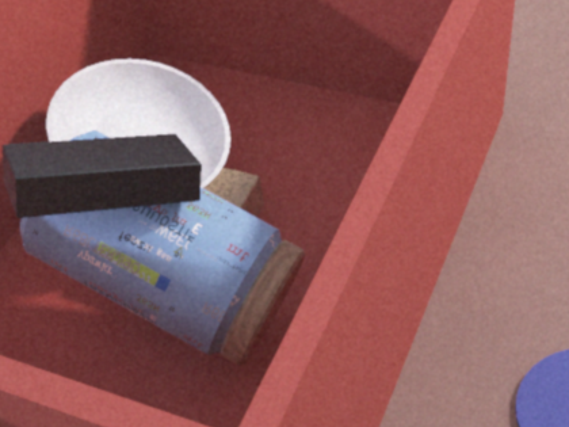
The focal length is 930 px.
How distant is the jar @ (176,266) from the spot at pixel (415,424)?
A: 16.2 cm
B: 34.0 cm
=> A
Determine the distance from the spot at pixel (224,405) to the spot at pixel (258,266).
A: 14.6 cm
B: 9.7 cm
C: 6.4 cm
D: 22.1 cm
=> B
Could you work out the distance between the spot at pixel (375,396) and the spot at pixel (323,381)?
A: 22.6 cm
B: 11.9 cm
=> B
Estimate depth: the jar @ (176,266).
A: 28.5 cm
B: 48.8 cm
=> B
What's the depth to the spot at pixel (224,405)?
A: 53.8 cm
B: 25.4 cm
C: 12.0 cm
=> A
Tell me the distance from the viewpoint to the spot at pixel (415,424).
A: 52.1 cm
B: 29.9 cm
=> A
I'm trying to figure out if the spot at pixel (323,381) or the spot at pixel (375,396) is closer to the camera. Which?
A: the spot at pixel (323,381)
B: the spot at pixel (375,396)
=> A
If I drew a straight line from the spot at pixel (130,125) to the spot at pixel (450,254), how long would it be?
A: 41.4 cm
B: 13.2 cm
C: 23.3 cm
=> C
